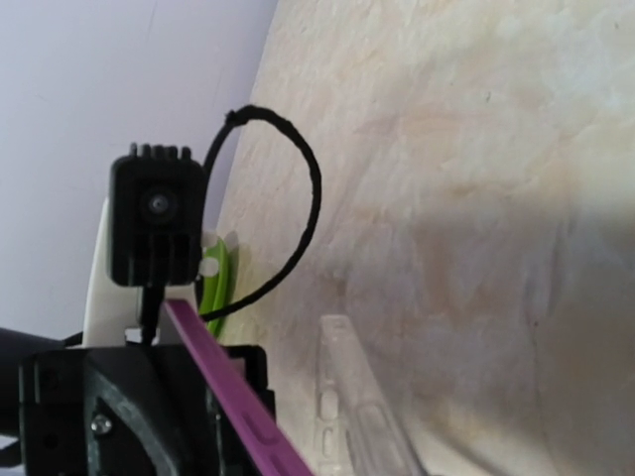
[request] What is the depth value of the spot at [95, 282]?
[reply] 19.9 centimetres
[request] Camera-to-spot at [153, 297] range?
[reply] 20.1 centimetres
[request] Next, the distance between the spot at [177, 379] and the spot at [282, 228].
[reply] 32.9 centimetres
